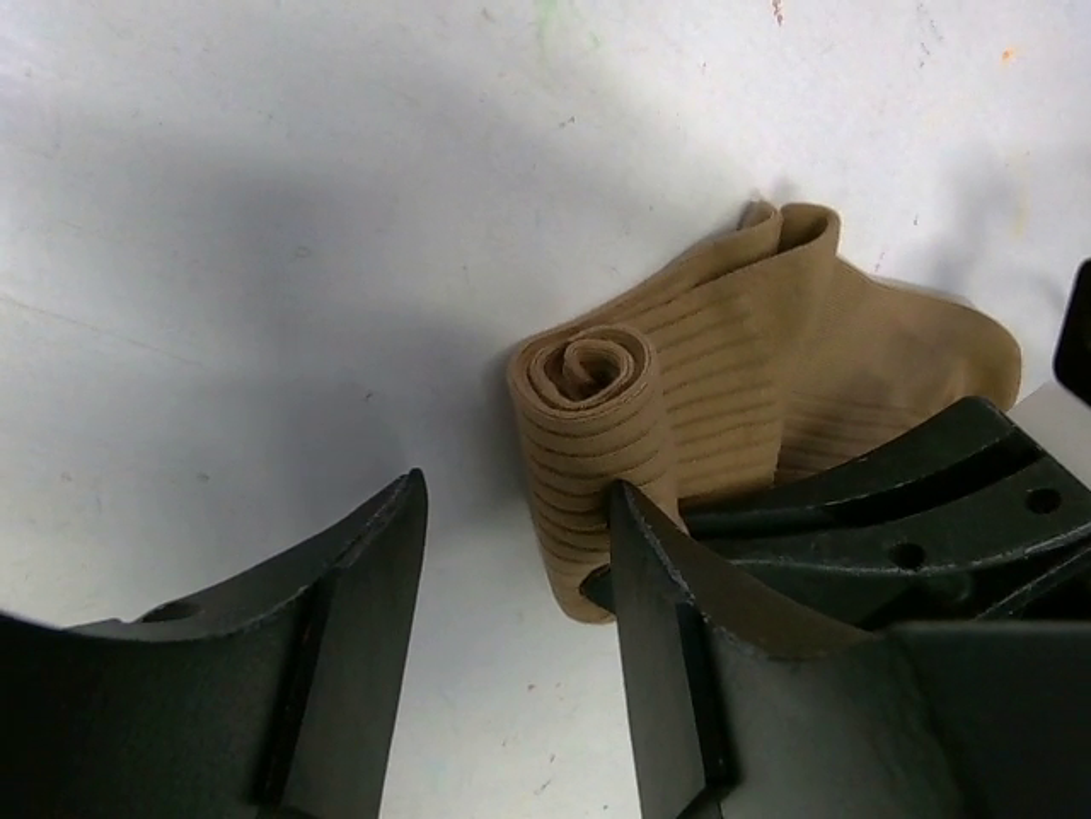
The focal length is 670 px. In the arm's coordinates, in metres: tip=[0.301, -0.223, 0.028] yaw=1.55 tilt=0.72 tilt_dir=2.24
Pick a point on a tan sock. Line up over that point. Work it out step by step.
Tan sock: pixel (759, 362)
Spot straight below the gripper: (474, 456)
Offset right in the picture ≈ 0.078 m
Offset up in the picture ≈ 0.015 m
Picture right, in the arm's axes = (cos(yaw), sin(yaw)) = (cos(1.55), sin(1.55)) = (0.021, 1.000)
Picture up, in the arm's axes = (-sin(yaw), cos(yaw)) = (-1.000, 0.021)
Move = offset right * picture right + offset up * picture up = 0.078 * (0.021, 1.000) + 0.015 * (-1.000, 0.021) = (-0.013, 0.078) m
Target = tip + move = (0.301, -0.223) + (-0.013, 0.078) = (0.288, -0.145) m
Length of the move = sqrt((-0.013)^2 + 0.078^2) = 0.079 m
Lined up before moving (within 0.02 m)? 0.079 >= 0.02, so no
